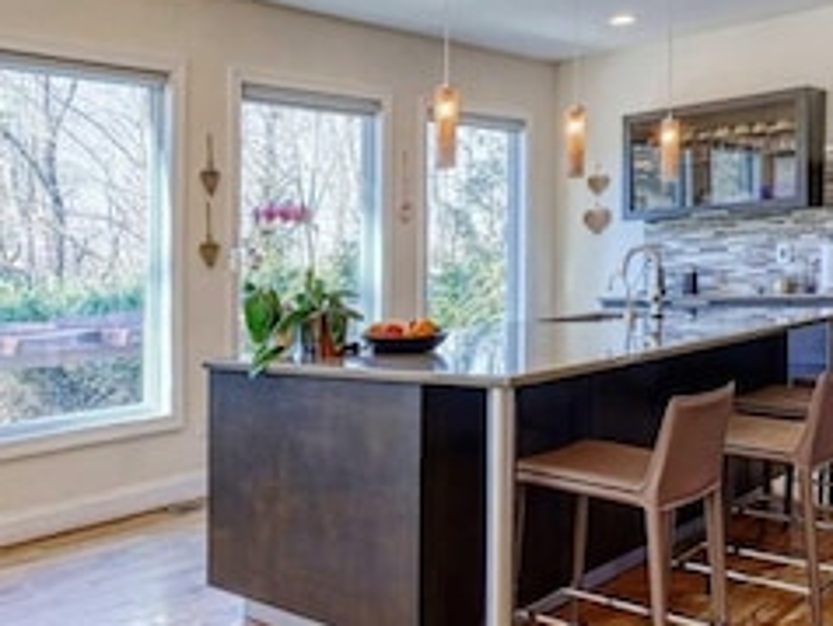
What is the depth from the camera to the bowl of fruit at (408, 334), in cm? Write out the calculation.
Edge pixels: (362, 338), (444, 335)
Physical span across the view ≈ 26.4 cm
Span in pixels = √((444 − 362)² + (338 − 335)²) = 82 px
Focal length ≈ 980 px
Depth = focal length × physical span / span in pixels = 980 × 26.4 / 82 = 315.5 cm
